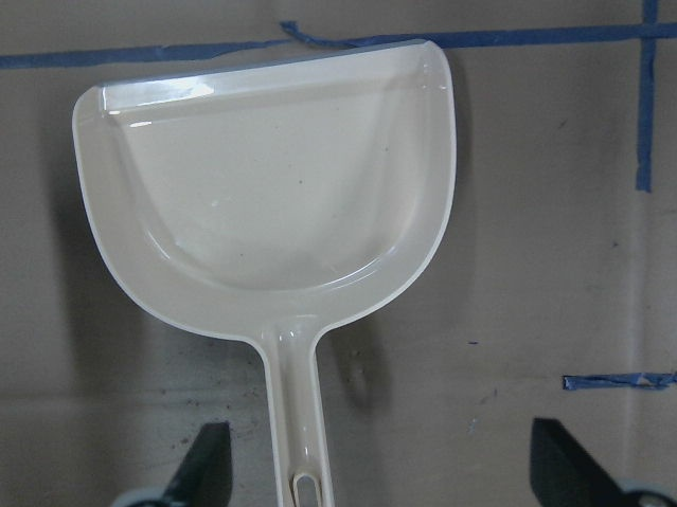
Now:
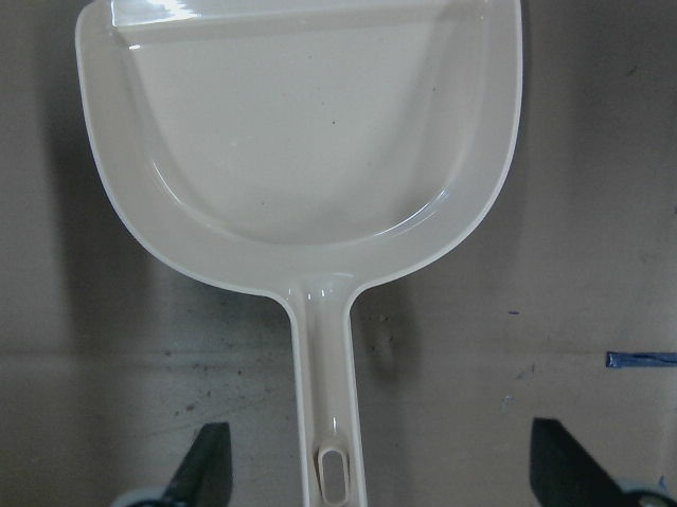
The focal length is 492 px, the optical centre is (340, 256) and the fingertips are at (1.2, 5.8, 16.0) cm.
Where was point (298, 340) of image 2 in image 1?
[270, 377]
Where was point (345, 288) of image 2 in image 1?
[312, 329]
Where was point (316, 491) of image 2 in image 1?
out of view
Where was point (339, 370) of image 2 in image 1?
[308, 403]
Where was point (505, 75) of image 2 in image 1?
[444, 137]
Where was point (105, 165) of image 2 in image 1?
[99, 230]
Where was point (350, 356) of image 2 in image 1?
[317, 389]
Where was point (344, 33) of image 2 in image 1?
[306, 105]
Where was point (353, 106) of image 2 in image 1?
[317, 167]
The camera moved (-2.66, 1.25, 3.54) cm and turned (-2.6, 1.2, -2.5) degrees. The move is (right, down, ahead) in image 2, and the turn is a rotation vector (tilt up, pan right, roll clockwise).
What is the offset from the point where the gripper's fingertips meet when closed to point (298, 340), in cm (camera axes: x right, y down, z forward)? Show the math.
Match in image 1: (270, 377)
Lens distortion: small
Without the rotation = (270, 377) rotated by (2.6, -1.2, 2.5) degrees = (256, 351)
Shift in x = 256 - 298 = -42 px
Pixels from centre = 256 - 340 = -84 px
Depth = (focal length * move right - pixels from centre * move ahead) / shift = (492 * (-2.66) - (-84) * 3.54) / (-42) = (-1308.72 - (-297.36)) / (-42) = -1011.36 / (-42) = 24.1 cm
Right of the camera = (x - centre x) * depth / focal length = (298 - 340) * 24.1 / 492 = -2.1 cm
Down from the camera = (y - centre y) * depth / focal length = (340 - 256) * 24.1 / 492 = 4.1 cm
Offset = (right, down, depth) - fingertips = (-2.1, 4.1, 24.1) - (1.2, 5.8, 16.0) = (-3.3, -1.7, 8.1) cm
Would closing now pinch that exact spot? no
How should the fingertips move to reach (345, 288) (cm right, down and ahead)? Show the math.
Match in image 1: (312, 329)
Lens distortion: small
Without the rotation = (312, 329) rotated by (2.6, -1.2, 2.5) degrees = (299, 305)
Shift in x = 299 - 345 = -46 px
Pixels from centre = 299 - 340 = -41 px
Depth = (focal length * move right - pixels from centre * move ahead) / shift = (492 * (-2.66) - (-41) * 3.54) / (-46) = (-1308.72 - (-145.14)) / (-46) = -1163.58 / (-46) = 25.3 cm
Right of the camera = (x - centre x) * depth / focal length = (345 - 340) * 25.3 / 492 = 0.3 cm
Down from the camera = (y - centre y) * depth / focal length = (288 - 256) * 25.3 / 492 = 1.6 cm
Offset = (right, down, depth) - fingertips = (0.3, 1.6, 25.3) - (1.2, 5.8, 16.0) = (-0.9, -4.2, 9.3) cm
Would closing now pinch that exact spot? no
